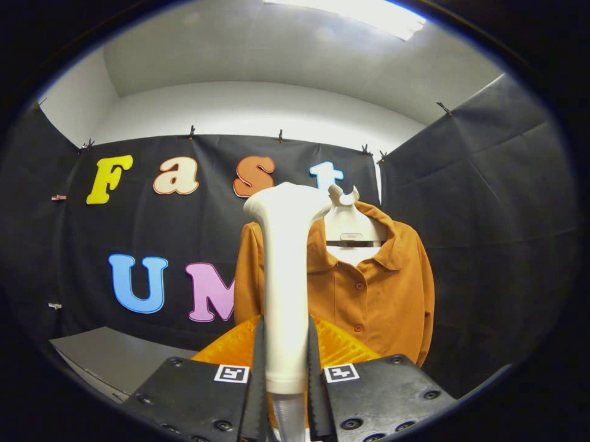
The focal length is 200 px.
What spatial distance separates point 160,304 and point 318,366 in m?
0.914

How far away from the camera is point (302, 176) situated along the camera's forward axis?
1.060 meters

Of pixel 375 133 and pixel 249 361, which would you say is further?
pixel 375 133

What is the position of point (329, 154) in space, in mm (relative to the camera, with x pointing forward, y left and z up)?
(1172, -212, 473)

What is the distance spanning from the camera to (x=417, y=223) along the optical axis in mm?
903

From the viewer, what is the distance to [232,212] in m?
0.898

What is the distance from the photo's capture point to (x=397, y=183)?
1.110 m

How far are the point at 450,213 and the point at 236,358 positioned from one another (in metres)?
0.938

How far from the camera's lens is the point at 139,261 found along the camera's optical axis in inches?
27.07

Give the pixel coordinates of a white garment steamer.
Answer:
[285, 264]

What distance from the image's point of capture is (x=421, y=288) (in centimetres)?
34.7

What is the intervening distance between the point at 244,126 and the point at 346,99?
1083 millimetres

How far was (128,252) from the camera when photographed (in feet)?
2.216

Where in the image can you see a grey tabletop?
[105,356]

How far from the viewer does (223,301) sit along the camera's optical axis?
765mm

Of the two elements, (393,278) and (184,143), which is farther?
(184,143)

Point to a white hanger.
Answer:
(348, 215)

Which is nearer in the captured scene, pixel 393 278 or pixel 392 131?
pixel 393 278

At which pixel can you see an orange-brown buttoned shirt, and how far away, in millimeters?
(375,288), 333 millimeters

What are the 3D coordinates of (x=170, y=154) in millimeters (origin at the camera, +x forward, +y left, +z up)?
(869, 654, 416)

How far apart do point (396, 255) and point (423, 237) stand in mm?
656
